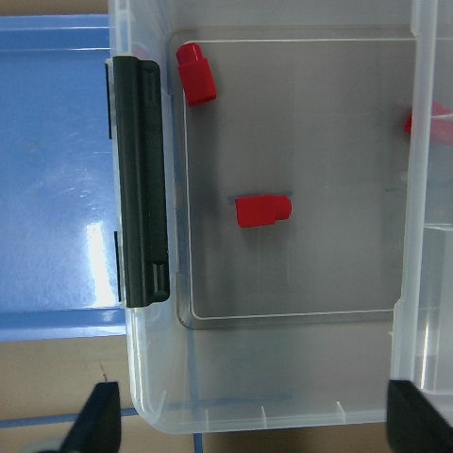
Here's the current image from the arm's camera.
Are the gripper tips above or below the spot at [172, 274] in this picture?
The gripper tips appear below the spot at [172, 274] in the picture.
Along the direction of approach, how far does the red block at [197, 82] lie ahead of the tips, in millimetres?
Still 299mm.
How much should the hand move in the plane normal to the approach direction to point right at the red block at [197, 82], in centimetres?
Go 3.7cm left and 17.4cm up.
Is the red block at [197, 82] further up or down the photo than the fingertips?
In the photo, the red block at [197, 82] appears further up.
